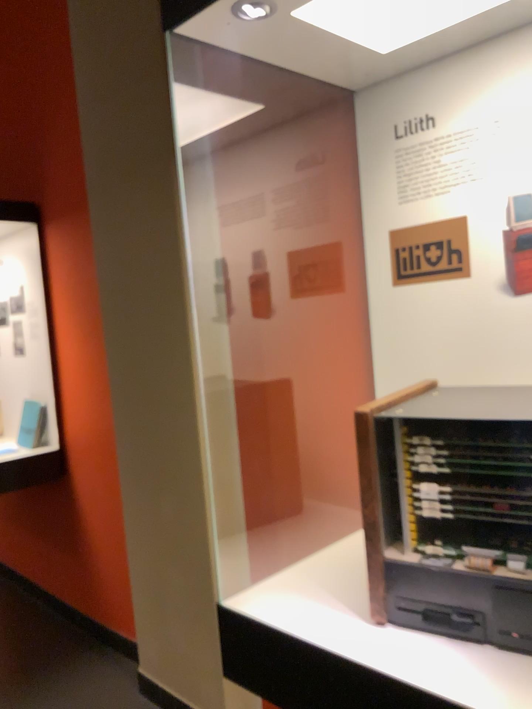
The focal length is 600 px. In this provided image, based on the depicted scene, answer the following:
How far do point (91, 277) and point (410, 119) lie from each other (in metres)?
1.61

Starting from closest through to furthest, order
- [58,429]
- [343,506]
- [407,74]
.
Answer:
[407,74], [343,506], [58,429]

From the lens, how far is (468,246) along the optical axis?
133 cm

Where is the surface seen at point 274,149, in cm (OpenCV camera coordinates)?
(3, -59, 178)

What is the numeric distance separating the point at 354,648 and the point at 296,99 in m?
1.38

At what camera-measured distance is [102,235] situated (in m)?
2.24

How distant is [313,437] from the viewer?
1807 mm

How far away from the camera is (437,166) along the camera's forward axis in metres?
1.36

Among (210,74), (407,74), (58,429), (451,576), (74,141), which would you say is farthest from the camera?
(58,429)

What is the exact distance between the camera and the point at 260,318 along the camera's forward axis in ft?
3.42

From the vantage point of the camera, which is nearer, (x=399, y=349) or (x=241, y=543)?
(x=399, y=349)

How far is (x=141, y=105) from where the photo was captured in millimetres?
1977

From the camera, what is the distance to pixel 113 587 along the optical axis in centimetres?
271

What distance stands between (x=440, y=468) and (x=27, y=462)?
2.36 meters

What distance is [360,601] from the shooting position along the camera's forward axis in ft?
3.67

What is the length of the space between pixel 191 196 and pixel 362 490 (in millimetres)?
1288

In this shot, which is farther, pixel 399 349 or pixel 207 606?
pixel 207 606

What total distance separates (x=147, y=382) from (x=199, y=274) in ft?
1.45

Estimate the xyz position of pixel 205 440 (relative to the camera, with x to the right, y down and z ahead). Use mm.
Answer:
(-157, 246, 1577)

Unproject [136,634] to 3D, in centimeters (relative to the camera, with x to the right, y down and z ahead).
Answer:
(-50, 113, 235)

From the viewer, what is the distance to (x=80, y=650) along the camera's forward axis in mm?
2732

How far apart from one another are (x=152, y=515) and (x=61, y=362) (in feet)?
3.40

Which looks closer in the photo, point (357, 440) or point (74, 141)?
point (357, 440)
